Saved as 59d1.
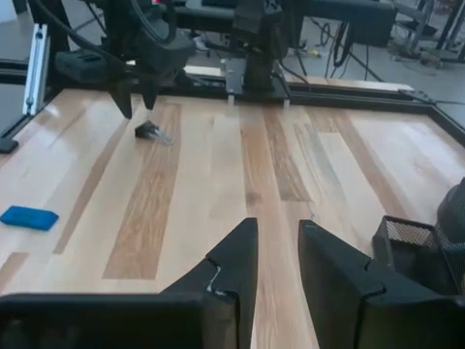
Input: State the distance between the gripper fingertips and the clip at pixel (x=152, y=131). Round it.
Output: 40 cm from the fingertips.
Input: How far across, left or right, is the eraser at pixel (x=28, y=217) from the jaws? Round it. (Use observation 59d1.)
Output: Looks like 23 cm left.
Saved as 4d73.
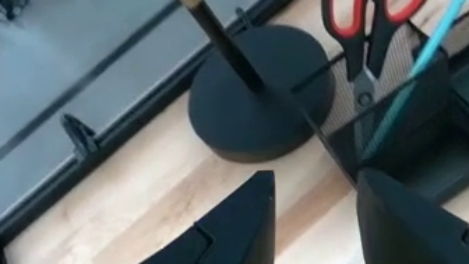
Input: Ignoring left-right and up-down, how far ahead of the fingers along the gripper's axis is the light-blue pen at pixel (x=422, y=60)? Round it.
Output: Estimated 22 cm.
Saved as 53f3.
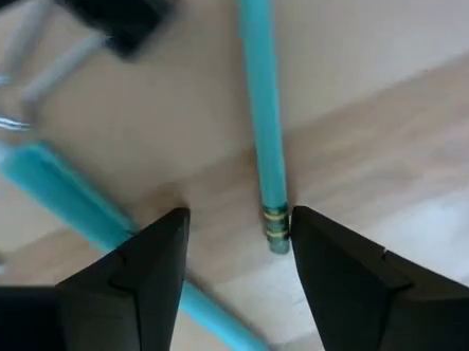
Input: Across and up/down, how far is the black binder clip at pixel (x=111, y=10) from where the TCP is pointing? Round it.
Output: Move the gripper 3 cm left and 6 cm up.
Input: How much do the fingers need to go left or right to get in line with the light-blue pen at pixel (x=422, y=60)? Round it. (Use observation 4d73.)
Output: My estimate is 9 cm right.
